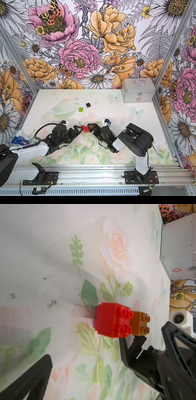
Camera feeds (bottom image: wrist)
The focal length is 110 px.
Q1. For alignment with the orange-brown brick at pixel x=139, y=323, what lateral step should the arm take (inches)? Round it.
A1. 2 right

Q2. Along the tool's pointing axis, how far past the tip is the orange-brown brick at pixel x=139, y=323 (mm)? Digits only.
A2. 69

